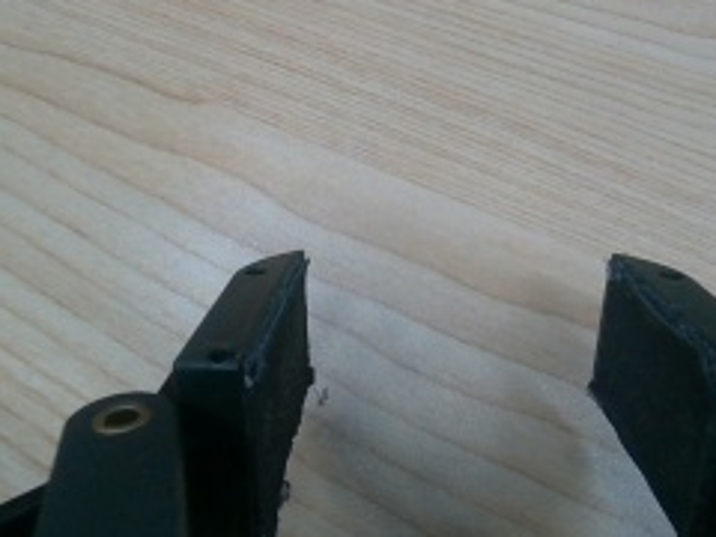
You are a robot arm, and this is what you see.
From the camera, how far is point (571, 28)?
172 millimetres, roughly.
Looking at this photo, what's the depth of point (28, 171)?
Close to 145 millimetres.
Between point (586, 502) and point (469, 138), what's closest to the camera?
The closer one is point (586, 502).
